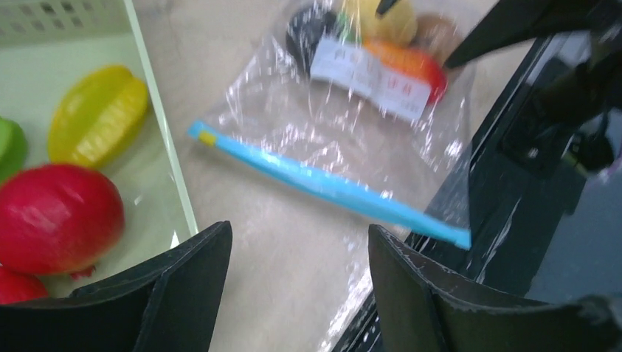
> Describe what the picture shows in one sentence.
Two black gripper fingers are over a light tabletop where a clear plastic bag with a blue zip strip holds toy food, next to a pale green container of fake fruit, with black robotic equipment at the right.
> Given the zip strip at pixel 330,187 and the bagged fake food at pixel 400,63, return the one farther from the camera.
bagged fake food
> How far is the spot at pixel 592,187 from me, looking through this camera (m)?
0.374
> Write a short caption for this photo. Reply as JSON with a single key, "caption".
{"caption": "A gripper above a table with a clear zip bag of toy food beside a bin of toy fruit"}
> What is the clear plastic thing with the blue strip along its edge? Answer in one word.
Bag
> So how far away from us is the spot at pixel 157,162 in this picture (m)?
0.286
